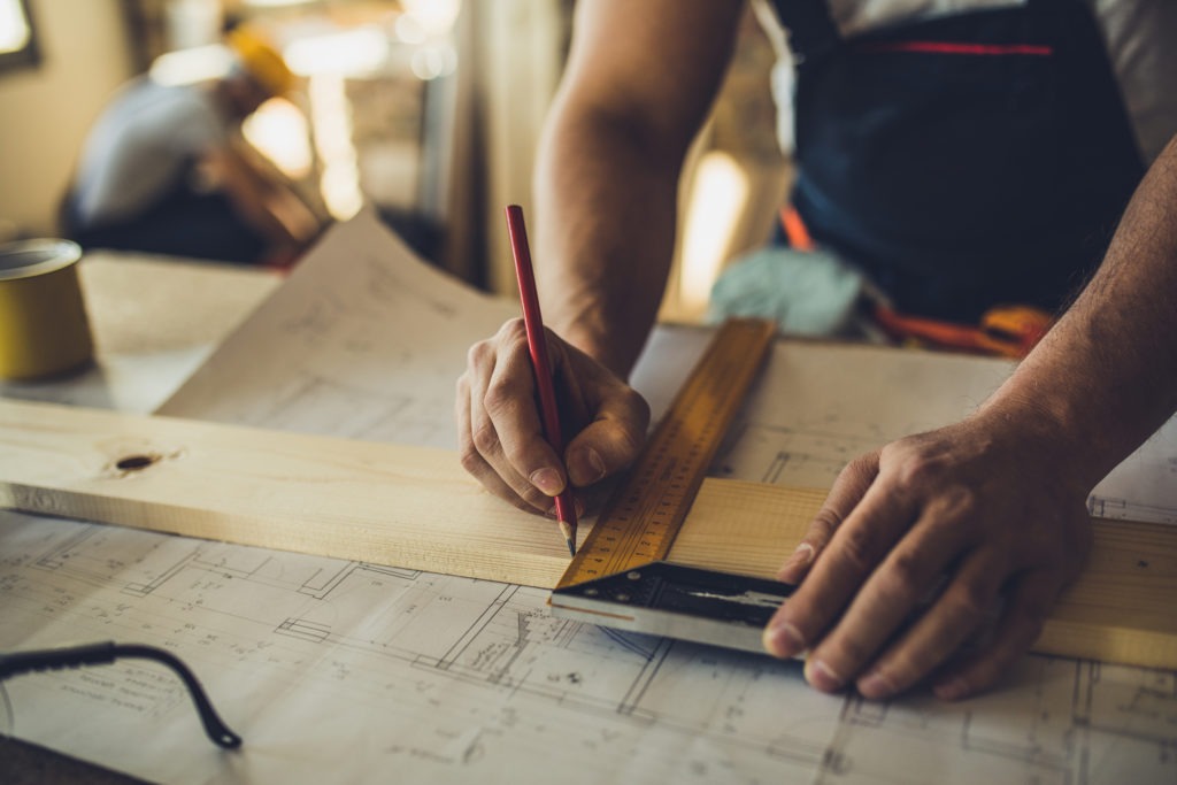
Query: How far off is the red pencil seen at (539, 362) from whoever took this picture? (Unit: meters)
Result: 0.635 meters
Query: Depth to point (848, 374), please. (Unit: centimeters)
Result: 81.9 centimeters
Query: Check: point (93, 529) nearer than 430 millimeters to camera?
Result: nope
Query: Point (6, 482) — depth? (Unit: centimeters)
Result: 71.3 centimeters
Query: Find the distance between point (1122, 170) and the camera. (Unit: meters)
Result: 0.845 meters
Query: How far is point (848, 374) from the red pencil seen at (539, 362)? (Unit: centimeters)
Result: 25.8 centimeters
